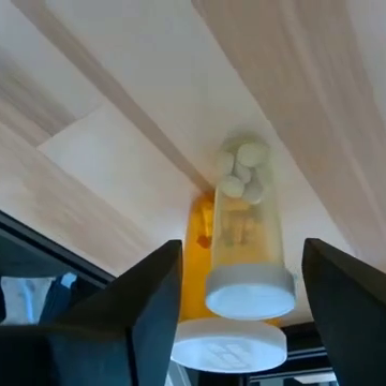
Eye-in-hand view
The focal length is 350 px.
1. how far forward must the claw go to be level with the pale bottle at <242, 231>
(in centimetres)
0.7 centimetres.
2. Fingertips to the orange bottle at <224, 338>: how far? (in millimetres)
29 millimetres.
